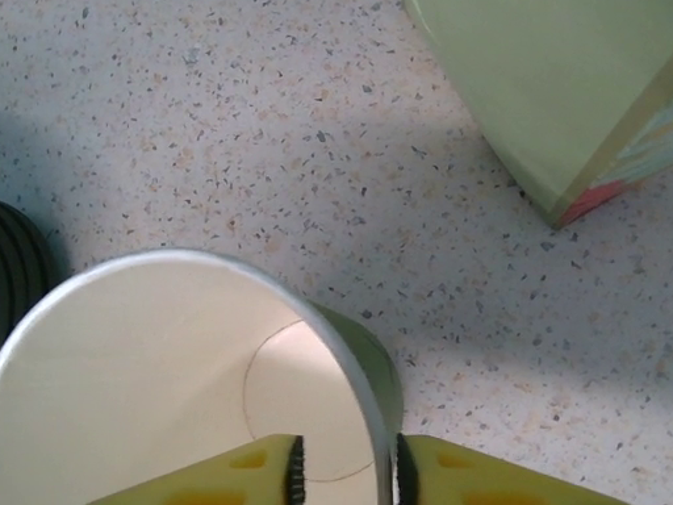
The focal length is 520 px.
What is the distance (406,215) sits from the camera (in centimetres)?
20.0

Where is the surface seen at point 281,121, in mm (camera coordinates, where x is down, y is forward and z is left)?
(-54, 217, 23)

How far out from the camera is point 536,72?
115mm

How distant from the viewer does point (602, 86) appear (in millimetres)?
93

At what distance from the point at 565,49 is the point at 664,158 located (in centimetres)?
5.3

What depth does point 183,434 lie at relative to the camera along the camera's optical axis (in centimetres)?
16.0

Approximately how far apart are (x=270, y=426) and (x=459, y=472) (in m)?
0.137

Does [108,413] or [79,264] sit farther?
[79,264]

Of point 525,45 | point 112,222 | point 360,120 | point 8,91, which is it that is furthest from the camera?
point 8,91

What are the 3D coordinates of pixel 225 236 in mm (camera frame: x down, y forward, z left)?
(-7, 217, 46)

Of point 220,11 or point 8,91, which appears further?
point 8,91

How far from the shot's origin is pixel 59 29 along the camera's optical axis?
0.822 ft

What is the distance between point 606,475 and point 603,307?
0.058m

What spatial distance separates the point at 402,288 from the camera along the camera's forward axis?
0.196 meters

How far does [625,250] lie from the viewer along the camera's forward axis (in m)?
0.180

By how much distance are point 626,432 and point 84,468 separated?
0.551 ft

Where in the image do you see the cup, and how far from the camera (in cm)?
[170, 383], 15.2 cm

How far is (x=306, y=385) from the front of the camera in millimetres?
196
